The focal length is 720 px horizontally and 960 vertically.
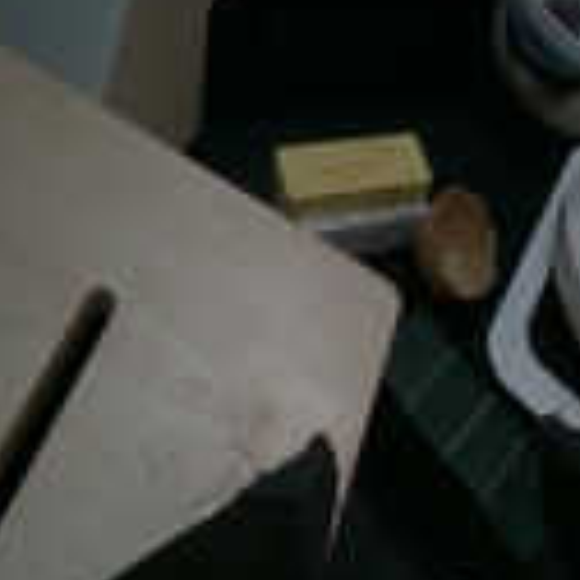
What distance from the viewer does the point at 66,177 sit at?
196mm

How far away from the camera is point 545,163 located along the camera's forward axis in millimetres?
378

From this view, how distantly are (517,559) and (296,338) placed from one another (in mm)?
116

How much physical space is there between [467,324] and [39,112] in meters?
0.188

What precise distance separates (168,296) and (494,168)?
0.766 ft

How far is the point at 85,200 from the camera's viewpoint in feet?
0.636

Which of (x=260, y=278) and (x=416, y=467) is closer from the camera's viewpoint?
(x=260, y=278)

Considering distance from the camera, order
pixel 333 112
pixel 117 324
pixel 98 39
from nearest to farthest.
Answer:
1. pixel 117 324
2. pixel 98 39
3. pixel 333 112

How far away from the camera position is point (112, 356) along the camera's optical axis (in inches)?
6.91

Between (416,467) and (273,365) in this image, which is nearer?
(273,365)

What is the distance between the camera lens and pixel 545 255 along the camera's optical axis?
1.029 ft

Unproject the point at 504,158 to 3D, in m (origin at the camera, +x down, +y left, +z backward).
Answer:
(-0.052, -0.113, -0.374)

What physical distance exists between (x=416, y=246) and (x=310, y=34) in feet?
0.382

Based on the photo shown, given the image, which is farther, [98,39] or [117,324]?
[98,39]

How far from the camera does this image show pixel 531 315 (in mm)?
298

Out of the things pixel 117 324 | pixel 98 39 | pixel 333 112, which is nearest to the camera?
pixel 117 324

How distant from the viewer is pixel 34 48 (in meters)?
0.261

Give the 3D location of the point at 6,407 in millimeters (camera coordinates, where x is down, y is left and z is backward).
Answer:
(19, 61, -166)

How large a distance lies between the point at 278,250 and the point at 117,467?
6.2 cm

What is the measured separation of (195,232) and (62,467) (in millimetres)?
58

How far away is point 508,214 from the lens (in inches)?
14.00

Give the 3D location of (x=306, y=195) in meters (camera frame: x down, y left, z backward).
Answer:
(-0.029, -0.007, -0.303)

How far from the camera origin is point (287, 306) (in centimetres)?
19.2
